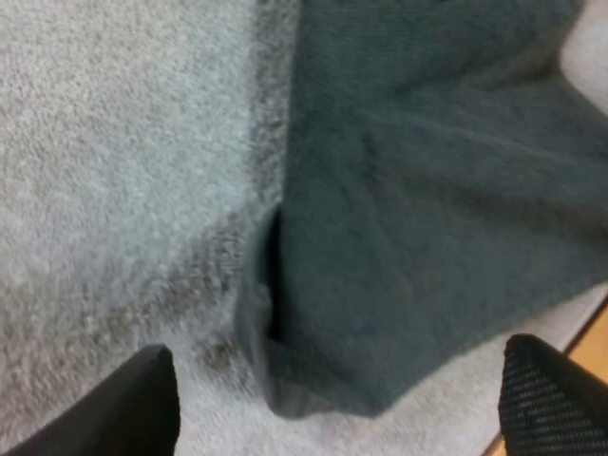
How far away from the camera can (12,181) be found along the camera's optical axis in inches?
8.09

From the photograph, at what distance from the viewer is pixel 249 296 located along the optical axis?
9.57 inches

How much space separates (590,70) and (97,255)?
0.315 metres

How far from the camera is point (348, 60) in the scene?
0.811ft

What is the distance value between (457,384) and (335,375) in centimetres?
8.6

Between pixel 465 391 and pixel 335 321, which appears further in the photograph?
pixel 465 391

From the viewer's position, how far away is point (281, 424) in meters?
0.254

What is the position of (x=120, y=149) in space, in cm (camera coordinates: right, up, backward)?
(-7.6, 3.4, -22.4)

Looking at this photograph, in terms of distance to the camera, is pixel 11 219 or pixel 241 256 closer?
pixel 11 219

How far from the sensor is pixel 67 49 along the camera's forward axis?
0.216 metres

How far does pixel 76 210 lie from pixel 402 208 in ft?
0.406

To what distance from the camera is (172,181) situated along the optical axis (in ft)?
0.765

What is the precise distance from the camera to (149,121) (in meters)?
0.230

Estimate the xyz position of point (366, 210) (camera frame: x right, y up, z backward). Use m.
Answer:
(0.019, 0.011, -0.224)

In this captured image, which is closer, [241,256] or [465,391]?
[241,256]

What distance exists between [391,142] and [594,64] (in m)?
0.217

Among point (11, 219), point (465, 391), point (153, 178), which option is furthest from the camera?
point (465, 391)

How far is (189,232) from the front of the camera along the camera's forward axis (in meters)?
0.236

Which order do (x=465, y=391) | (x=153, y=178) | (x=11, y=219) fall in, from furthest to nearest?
(x=465, y=391) > (x=153, y=178) > (x=11, y=219)

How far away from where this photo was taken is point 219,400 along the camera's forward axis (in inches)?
9.44

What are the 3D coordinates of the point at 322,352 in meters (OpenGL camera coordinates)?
(0.003, -0.049, -0.246)

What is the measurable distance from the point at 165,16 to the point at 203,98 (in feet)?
0.114

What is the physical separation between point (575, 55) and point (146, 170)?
276mm
